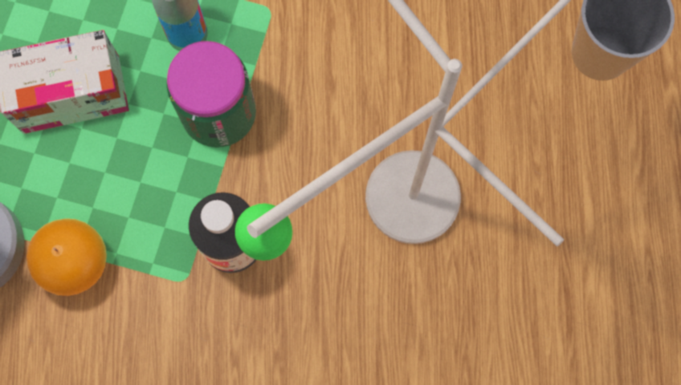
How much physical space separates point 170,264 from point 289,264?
130 mm

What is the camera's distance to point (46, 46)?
1053 millimetres

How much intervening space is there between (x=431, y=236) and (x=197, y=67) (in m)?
0.309

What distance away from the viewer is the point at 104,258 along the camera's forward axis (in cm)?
103.7

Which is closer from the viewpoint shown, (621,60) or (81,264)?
(621,60)

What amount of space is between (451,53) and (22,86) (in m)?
0.477

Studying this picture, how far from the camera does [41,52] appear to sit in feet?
3.450

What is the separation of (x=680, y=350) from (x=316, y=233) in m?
0.412

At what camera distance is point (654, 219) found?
3.575ft

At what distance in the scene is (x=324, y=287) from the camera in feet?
3.512

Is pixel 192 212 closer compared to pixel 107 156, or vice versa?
pixel 192 212

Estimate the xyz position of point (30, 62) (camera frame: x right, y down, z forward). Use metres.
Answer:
(-0.331, -0.139, 1.049)

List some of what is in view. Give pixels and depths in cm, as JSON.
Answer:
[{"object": "bottle", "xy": [219, 231], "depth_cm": 94.6}, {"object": "box", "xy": [61, 82], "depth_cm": 104.4}]

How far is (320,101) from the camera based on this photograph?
1121 millimetres

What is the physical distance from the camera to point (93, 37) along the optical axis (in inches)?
41.57

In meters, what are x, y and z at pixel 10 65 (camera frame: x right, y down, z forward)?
(-0.352, -0.136, 1.048)

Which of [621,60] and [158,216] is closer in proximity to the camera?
[621,60]

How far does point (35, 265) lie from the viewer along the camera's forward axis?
1.006 m
